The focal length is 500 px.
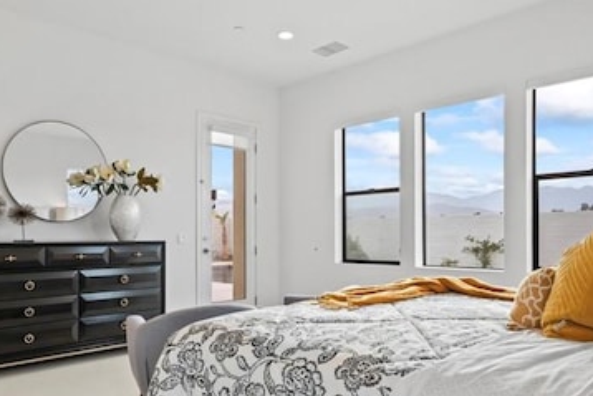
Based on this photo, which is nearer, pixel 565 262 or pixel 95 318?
pixel 565 262

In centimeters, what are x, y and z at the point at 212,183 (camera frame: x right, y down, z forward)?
(-94, -15, 555)

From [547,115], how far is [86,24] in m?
3.99

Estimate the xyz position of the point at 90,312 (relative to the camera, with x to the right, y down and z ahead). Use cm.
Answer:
(-167, 93, 389)

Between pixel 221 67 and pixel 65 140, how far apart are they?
1.93m

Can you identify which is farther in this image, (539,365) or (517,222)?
(517,222)

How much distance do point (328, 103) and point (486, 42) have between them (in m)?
1.82

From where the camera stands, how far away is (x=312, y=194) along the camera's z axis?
587 centimetres

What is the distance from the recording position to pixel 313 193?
5860 millimetres

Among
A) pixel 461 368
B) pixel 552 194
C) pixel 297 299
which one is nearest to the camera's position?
pixel 461 368

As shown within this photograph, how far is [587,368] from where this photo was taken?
1.28 metres

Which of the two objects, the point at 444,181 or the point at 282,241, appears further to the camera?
the point at 282,241

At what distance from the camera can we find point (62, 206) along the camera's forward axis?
429 centimetres

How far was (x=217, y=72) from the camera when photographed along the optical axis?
565cm

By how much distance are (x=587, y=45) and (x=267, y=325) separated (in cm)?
352

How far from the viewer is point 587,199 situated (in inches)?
158

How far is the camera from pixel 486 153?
4.64 metres

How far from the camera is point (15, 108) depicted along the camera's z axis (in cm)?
415

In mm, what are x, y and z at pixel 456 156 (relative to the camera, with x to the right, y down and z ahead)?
(1516, -376, 4864)

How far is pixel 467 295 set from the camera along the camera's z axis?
2.77 meters

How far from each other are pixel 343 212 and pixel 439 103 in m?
1.60

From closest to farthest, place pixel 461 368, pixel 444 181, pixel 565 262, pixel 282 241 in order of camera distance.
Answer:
pixel 461 368 → pixel 565 262 → pixel 444 181 → pixel 282 241

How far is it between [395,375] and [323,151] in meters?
4.64
